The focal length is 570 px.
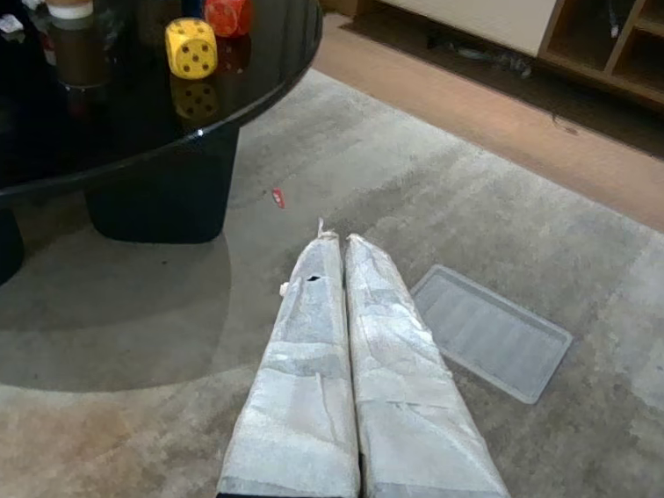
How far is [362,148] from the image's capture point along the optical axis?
1405 millimetres

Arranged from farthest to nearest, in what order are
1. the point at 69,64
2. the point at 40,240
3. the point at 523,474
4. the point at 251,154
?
the point at 251,154
the point at 40,240
the point at 523,474
the point at 69,64

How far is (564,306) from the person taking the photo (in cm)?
106.7

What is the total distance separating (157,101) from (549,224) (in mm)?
919

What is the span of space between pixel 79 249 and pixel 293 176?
0.492 meters

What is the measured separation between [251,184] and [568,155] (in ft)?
2.653

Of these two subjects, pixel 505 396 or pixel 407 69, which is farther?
pixel 407 69

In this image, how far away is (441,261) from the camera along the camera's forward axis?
1.125 meters

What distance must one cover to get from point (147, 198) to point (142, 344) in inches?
10.58

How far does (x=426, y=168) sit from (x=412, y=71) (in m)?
0.525

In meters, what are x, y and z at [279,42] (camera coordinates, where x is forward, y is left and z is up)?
(0.758, 0.071, 0.270)

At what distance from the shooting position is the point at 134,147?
54.1cm

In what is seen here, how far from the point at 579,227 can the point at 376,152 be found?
482 millimetres

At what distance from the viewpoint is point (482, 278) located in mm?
1099

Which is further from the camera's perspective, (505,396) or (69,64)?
(505,396)

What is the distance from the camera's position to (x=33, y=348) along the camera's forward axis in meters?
0.863

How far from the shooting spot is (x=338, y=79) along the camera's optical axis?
1.678 m

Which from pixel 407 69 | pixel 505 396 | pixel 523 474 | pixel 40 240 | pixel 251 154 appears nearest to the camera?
pixel 523 474

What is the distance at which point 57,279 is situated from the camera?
977 mm

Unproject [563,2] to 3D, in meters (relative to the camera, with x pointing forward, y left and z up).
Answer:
(1.547, -0.591, 0.634)

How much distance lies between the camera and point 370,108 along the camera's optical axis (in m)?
1.561

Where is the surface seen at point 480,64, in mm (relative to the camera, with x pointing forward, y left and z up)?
(1852, -459, 574)

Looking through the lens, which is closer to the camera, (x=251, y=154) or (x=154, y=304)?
(x=154, y=304)
